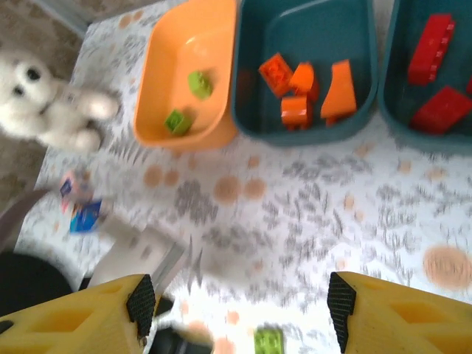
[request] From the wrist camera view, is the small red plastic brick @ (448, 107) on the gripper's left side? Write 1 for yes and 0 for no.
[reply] 0
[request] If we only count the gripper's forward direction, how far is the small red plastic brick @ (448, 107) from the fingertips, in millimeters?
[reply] Only counting the approach direction, the small red plastic brick @ (448, 107) is forward of the fingertip plane by 213 mm.
